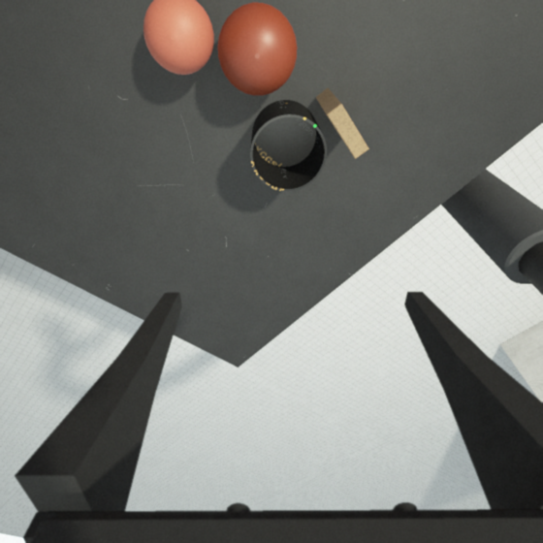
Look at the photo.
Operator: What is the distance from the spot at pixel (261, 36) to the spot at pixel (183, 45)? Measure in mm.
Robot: 62
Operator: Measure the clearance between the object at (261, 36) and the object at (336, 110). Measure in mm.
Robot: 37
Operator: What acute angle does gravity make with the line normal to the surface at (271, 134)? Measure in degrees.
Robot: 0
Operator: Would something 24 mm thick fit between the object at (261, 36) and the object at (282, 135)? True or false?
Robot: false
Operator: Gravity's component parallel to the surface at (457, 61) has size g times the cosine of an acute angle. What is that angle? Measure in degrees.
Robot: 90
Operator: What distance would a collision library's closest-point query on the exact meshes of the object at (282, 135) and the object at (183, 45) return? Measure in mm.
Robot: 65
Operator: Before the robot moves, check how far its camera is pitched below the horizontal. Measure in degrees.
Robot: 53
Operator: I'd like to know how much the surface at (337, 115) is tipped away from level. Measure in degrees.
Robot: 1
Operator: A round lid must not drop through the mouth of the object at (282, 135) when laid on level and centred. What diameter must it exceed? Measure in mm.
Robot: 66
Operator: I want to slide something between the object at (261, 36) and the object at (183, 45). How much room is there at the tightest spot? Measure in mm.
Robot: 5
